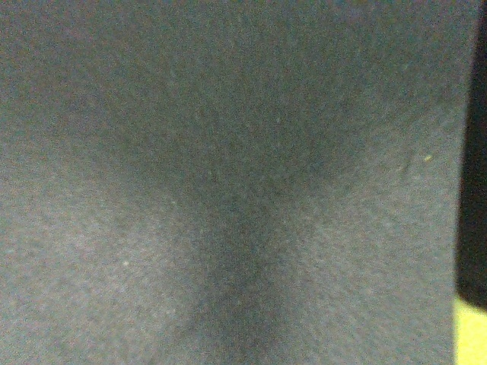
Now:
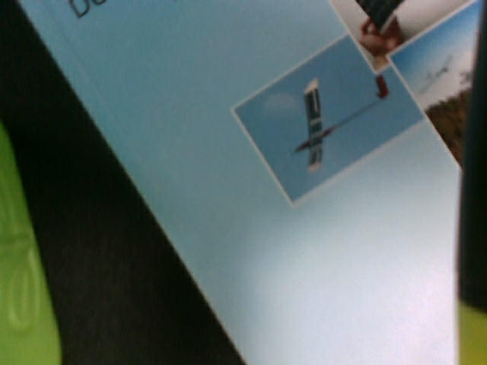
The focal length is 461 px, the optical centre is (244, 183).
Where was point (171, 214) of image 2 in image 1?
out of view
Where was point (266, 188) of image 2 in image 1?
out of view
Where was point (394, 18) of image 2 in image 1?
out of view
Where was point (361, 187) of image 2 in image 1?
out of view
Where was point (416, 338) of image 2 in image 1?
out of view
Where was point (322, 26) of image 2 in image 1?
out of view
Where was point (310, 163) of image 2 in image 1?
out of view
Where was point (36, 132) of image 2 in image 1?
out of view
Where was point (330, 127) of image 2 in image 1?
out of view
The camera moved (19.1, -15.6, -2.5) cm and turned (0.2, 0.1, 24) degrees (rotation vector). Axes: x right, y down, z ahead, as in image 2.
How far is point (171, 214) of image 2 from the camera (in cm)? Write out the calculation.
In image 1: out of view, so can't triangulate
Depth ~ 12.3 cm
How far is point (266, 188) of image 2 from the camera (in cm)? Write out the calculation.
In image 1: out of view, so can't triangulate
Depth ~ 12.2 cm
